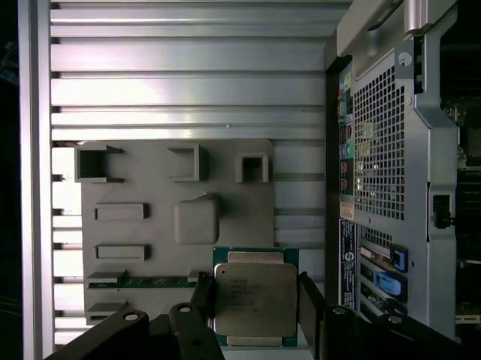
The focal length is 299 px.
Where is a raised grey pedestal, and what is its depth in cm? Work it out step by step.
Location: (198, 219)
Endpoints: (196, 198), (196, 243)
Span in pixels = 243 − 198 = 45 px
Real span ≈ 3.0 cm
Depth = focal length × real span / span in pixels = 299 × 3.0 / 45 = 19.9 cm
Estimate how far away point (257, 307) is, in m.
0.150
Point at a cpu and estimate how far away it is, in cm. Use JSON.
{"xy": [254, 299], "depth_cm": 15.0}
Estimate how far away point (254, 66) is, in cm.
33.9
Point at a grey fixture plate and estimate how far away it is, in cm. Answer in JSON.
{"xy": [135, 188], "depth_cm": 33.5}
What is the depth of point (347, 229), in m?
0.325
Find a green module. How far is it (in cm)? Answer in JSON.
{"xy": [147, 281], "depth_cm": 32.5}
